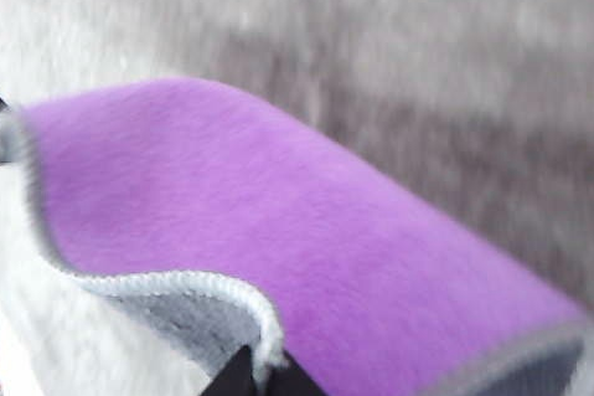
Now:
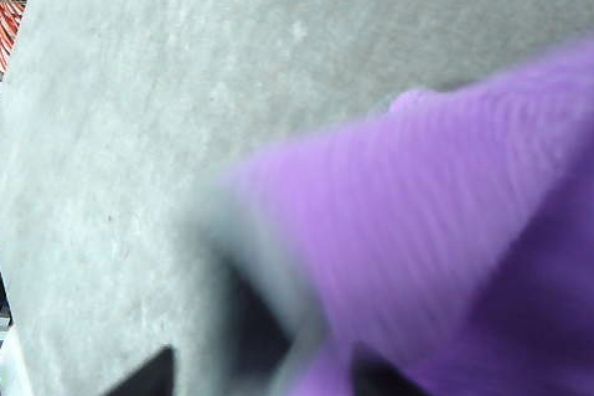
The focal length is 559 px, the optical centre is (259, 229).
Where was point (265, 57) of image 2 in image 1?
[111, 81]
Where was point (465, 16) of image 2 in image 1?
[193, 63]
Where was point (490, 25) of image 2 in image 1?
[202, 70]
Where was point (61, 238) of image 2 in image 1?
[12, 220]
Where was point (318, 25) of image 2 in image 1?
[134, 61]
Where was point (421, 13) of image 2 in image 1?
[177, 59]
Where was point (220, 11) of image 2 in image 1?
[83, 44]
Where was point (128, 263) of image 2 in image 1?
hidden
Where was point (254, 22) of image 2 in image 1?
[102, 55]
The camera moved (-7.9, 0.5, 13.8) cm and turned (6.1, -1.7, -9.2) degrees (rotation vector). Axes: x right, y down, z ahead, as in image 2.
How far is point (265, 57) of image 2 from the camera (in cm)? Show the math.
In image 1: (111, 81)
Lens distortion: small
With the camera's turn undone = (111, 81) rotated by (-6.1, 1.7, 9.2) degrees = (152, 124)
Parallax in x = 152 - 265 = -113 px
Pixels from centre = 152 - 259 = -107 px
Depth = (focal length × move right - pixels from centre × move ahead) / parallax = (559 × (-7.9) - (-107) × 13.8) / (-113) = (-4416.1 - (-1476.6)) / (-113) = -2939.5 / (-113) = 26.0 cm
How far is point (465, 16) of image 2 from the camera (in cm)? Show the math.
In image 1: (193, 63)
Lens distortion: small
With the camera's turn undone = (193, 63) rotated by (-6.1, 1.7, 9.2) degrees = (233, 119)
Parallax in x = 233 - 465 = -232 px
Pixels from centre = 233 - 259 = -26 px
Depth = (focal length × move right - pixels from centre × move ahead) / parallax = (559 × (-7.9) - (-26) × 13.8) / (-232) = (-4416.1 - (-358.8)) / (-232) = -4057.3 / (-232) = 17.5 cm
